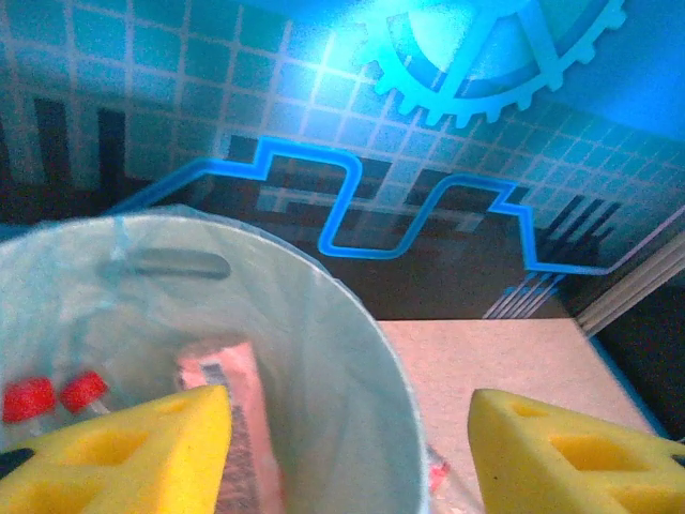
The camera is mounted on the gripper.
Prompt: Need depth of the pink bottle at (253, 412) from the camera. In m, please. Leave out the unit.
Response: 0.309

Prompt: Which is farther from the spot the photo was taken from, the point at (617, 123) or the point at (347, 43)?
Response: point at (617, 123)

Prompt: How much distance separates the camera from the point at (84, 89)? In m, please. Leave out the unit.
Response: 0.322

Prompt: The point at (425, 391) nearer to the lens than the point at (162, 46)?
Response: nope

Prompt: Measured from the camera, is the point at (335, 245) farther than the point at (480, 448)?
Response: yep

